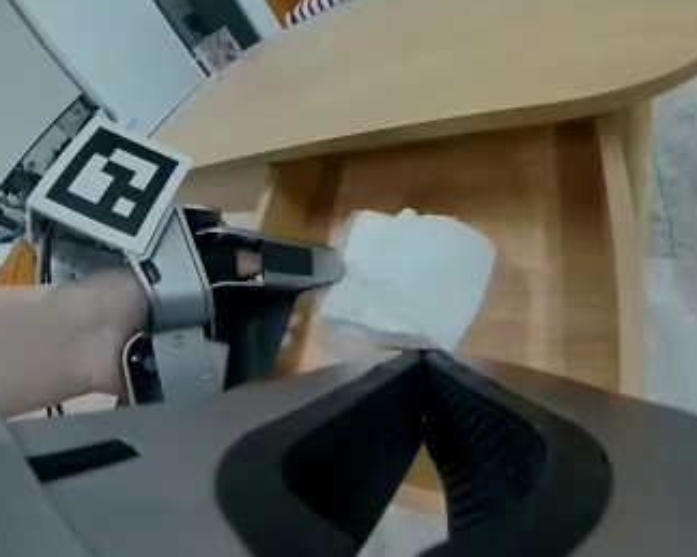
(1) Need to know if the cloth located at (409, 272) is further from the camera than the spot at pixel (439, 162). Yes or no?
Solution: no
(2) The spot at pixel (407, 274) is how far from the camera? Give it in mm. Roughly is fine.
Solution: 235 millimetres
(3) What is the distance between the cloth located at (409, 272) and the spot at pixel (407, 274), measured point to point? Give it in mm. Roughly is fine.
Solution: 2 millimetres
